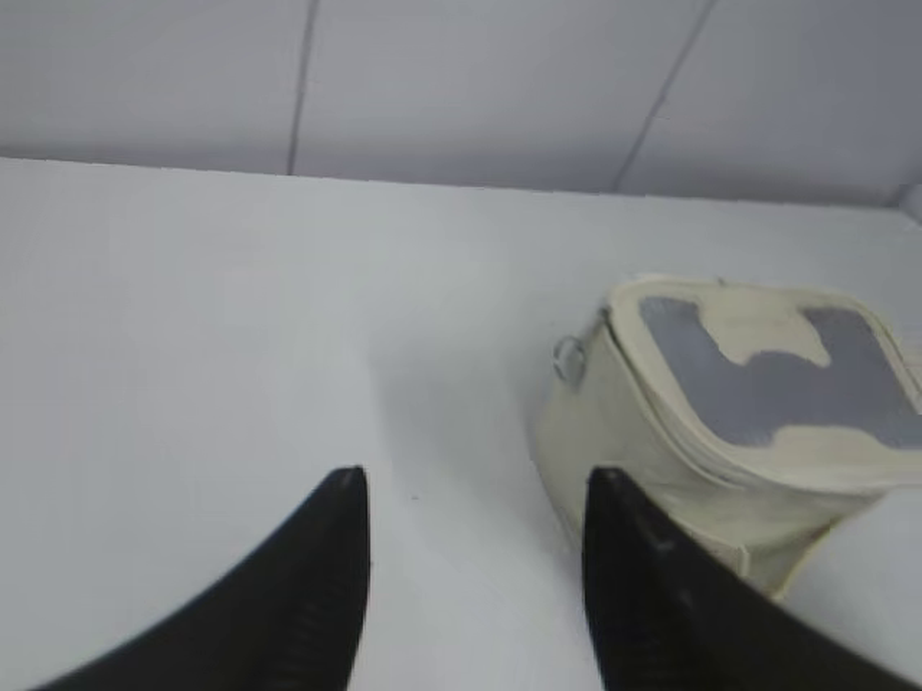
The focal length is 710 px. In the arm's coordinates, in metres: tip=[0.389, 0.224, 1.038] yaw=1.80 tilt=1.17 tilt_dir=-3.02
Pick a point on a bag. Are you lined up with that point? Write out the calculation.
Bag: pixel (633, 431)
Where the gripper would land, going straight down: below the image
Gap right in the image ≈ 0.133 m
Gap up in the image ≈ 0.167 m
Image right, in the arm's axes = (cos(yaw), sin(yaw)) = (cos(1.80), sin(1.80)) = (-0.227, 0.974)
Image up, in the arm's axes = (-sin(yaw), cos(yaw)) = (-0.974, -0.227)
Move = gap right × image right + gap up × image up = 0.133 × (-0.227, 0.974) + 0.167 × (-0.974, -0.227) = (-0.193, 0.092) m
Goal = tip + move = (0.389, 0.224) + (-0.193, 0.092) = (0.196, 0.316) m
Length of the move = √((-0.193)² + 0.092²) = 0.214 m
Lined up (within 0.02 m)? 0.214 ≥ 0.02, so no
